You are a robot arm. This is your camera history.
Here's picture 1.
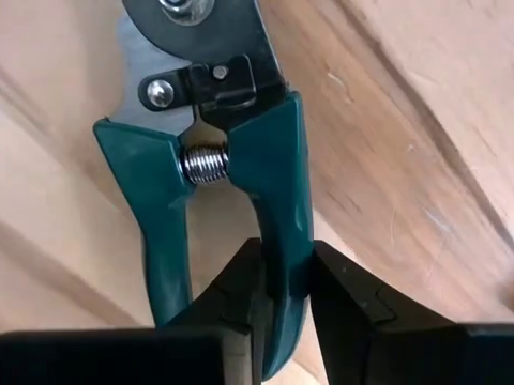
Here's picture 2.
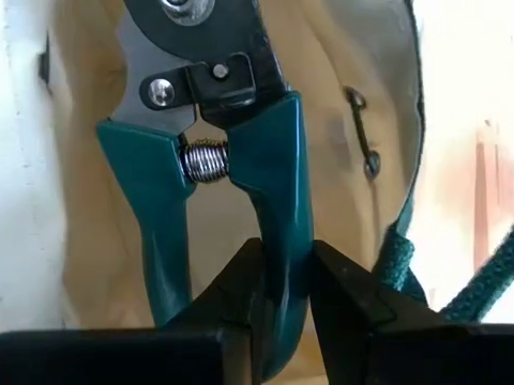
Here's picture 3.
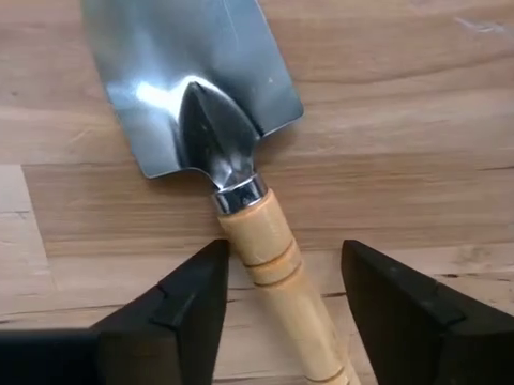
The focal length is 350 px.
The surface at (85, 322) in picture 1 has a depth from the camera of 15.1 cm.
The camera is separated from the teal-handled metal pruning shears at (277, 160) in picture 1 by 8.8 cm.
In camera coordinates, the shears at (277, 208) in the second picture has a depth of 9.4 cm.
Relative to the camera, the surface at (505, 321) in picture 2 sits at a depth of 27.3 cm.
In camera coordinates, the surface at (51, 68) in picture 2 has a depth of 19.7 cm.
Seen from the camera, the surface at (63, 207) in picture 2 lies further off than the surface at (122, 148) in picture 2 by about 10.2 cm.
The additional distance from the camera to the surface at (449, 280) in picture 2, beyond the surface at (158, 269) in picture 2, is 14.9 cm.
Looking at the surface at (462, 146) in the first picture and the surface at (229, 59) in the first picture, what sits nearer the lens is the surface at (229, 59) in the first picture.
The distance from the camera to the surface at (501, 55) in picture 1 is 9.0 cm.
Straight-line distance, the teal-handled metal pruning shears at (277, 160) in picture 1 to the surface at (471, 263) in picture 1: 8.6 cm.
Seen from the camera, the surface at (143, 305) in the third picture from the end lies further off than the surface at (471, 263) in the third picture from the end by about 2.1 cm.
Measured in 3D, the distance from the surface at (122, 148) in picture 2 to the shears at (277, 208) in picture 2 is 4.6 cm.
